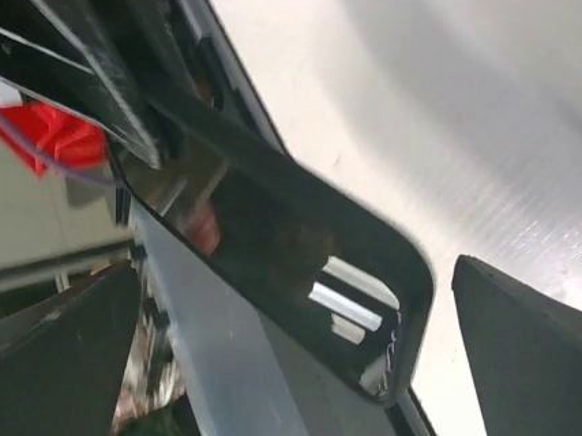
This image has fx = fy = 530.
Q1. Find the depth of the spot at column 464, row 383. Report lengths in cm. A rough figure will do.
A1. 25 centimetres or so.

Q2. what depth is the spot at column 326, row 47 at
Report lengths in cm. A rough figure will do.
A2. Approximately 29 centimetres.

Q3. I'd like the distance from the camera to the spot at column 228, row 111. Report lengths in cm. A rough figure will do.
A3. 44 centimetres or so.

Q4. How far is the spot at column 177, row 262 located from the spot at column 4, row 346? Report lengths in cm. A rough figure will do.
A4. My estimate is 64 centimetres.

Q5. How far is it from the spot at column 547, row 124 over to the spot at column 326, row 47? Report lengths in cm. A rough figure will do.
A5. That's roughly 14 centimetres.

